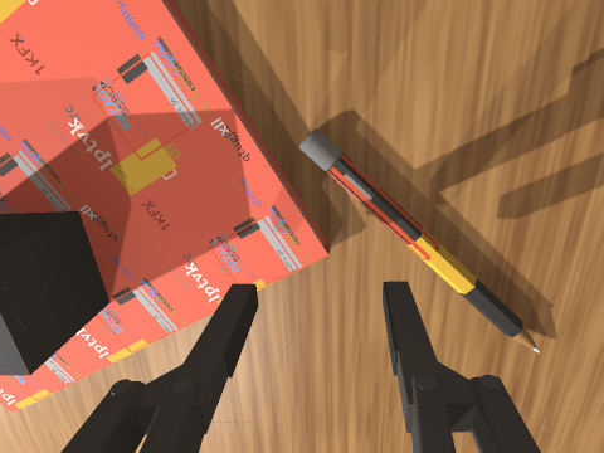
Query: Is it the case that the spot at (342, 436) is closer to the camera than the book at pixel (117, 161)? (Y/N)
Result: N
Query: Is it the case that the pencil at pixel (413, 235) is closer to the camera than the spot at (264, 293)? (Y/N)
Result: Y
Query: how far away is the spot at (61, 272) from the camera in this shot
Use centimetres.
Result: Close to 15.6 centimetres.
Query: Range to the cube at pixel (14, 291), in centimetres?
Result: Looks like 13.7 centimetres.
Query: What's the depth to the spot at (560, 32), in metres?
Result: Depth: 0.120 metres.
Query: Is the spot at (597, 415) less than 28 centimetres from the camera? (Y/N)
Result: Y
